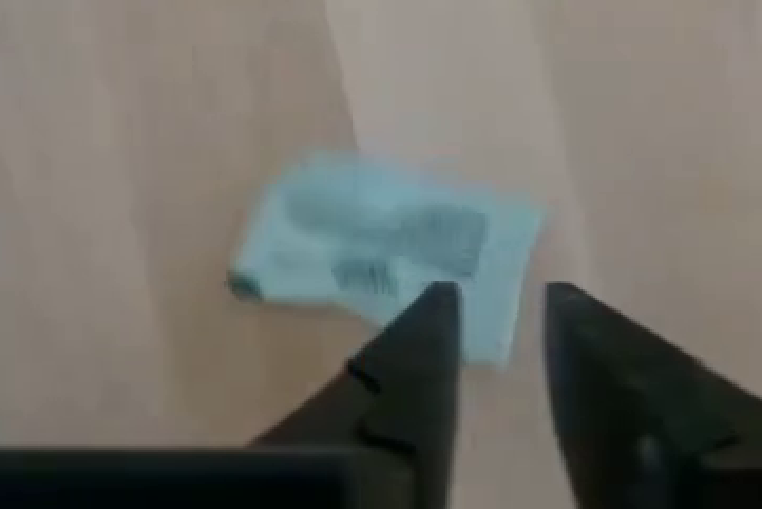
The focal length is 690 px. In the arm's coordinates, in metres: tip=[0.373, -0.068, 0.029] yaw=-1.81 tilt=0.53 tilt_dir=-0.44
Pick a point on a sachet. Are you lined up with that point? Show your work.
Sachet: pixel (383, 252)
Spot straight below the gripper: (462, 304)
Gap right in the image ≈ -0.017 m
Gap up in the image ≈ 0.011 m
Image right, in the arm's axes = (cos(yaw), sin(yaw)) = (cos(-1.81), sin(-1.81)) = (-0.237, -0.972)
Image up, in the arm's axes = (-sin(yaw), cos(yaw)) = (0.972, -0.237)
Move = gap right × image right + gap up × image up = -0.017 × (-0.237, -0.972) + 0.011 × (0.972, -0.237) = (0.015, 0.014) m
Target = tip + move = (0.373, -0.068) + (0.015, 0.014) = (0.388, -0.054) m
Length of the move = √(0.015² + 0.014²) = 0.021 m
Lined up (within 0.02 m)? 0.021 ≥ 0.02, so no
